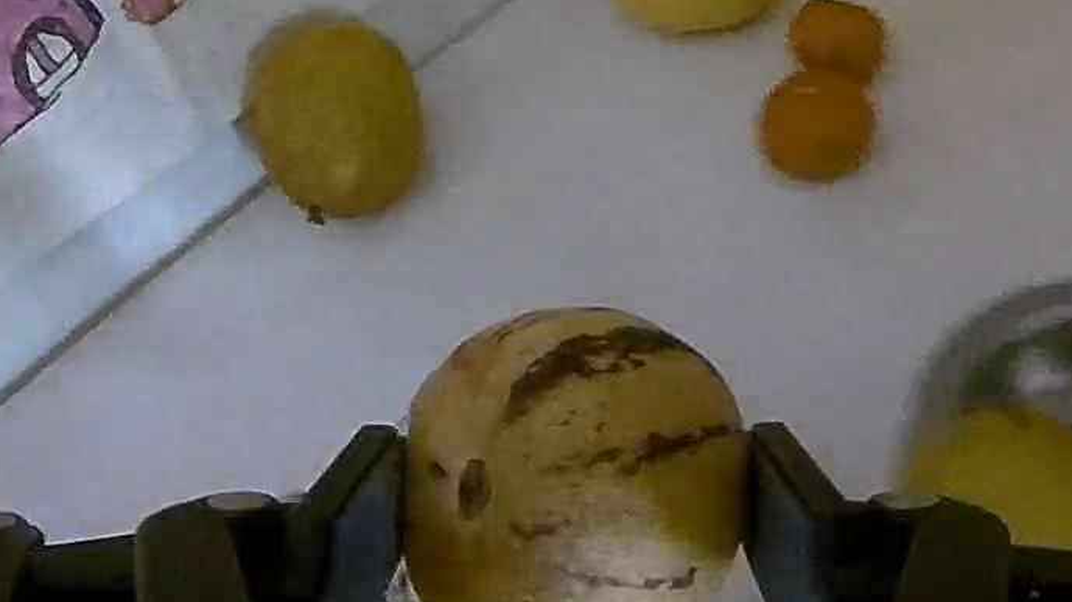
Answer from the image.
Question: Ranking the objects by how close they appear to the image's bottom edge, closest first, does the round striped fruit located at <573, 451> rank above the small orange fruit located at <814, 122>?
Answer: yes

Question: Suppose someone rolled the round striped fruit located at <573, 451> directly at the small orange fruit located at <814, 122>. Would it head toward the right or left of the photo?
Answer: right

Question: Would a block dropped immediately to the image-right of the round striped fruit located at <573, 451> crowd the space between the round striped fruit located at <573, 451> and the small orange fruit located at <814, 122>?
Answer: yes

Question: In a nearest-first ordering of the round striped fruit located at <573, 451> and the small orange fruit located at <814, 122> by distance from the camera, would placing the small orange fruit located at <814, 122> first be wrong or correct?
Answer: wrong

Question: A gripper starting at the camera moves straight at a fixed speed. Which of the small orange fruit located at <814, 122> or the round striped fruit located at <573, 451> takes more time to reach?
Answer: the small orange fruit

